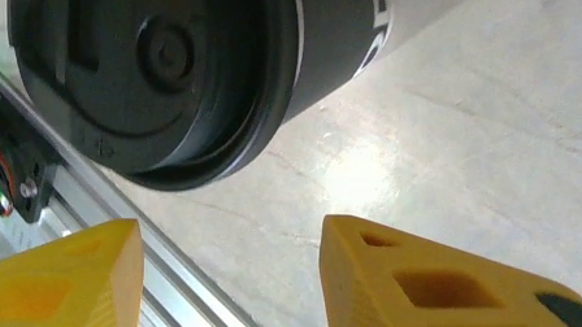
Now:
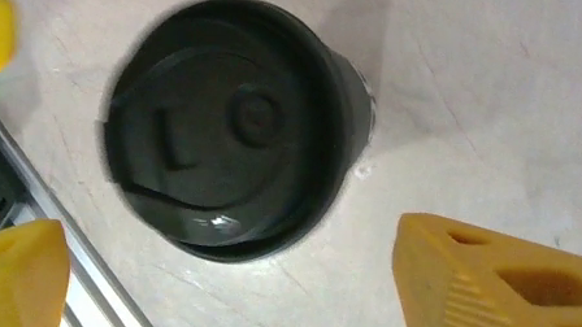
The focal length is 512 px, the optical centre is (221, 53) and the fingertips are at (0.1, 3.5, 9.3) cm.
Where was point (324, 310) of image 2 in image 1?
[344, 203]
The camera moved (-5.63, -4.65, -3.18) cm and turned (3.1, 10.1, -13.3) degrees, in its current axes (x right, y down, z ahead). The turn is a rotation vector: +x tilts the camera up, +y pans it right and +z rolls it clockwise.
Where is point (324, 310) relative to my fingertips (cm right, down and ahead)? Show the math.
In image 1: (344, 203)
Lens distortion: small
With the camera's turn undone = (344, 203) rotated by (-3.1, -10.1, 13.3) degrees = (213, 244)
Parallax in x = 213 − 324 = -111 px
Pixels from centre = 213 − 221 = -8 px
Depth = (focal length × move right − pixels from centre × move ahead) / parallax = (512 × (-5.63) − (-8) × (-3.18)) / (-111) = (-2882.56 − 25.44) / (-111) = -2908 / (-111) = 26.2 cm
Right of the camera ≈ 5.3 cm
Down from the camera ≈ 13.3 cm
From the fingertips = (right, down, depth) − fingertips = (5.3, 13.3, 26.2) − (0.1, 3.5, 9.3) = (5.2, 9.8, 16.9) cm
Would the fingertips close on that exact spot? no
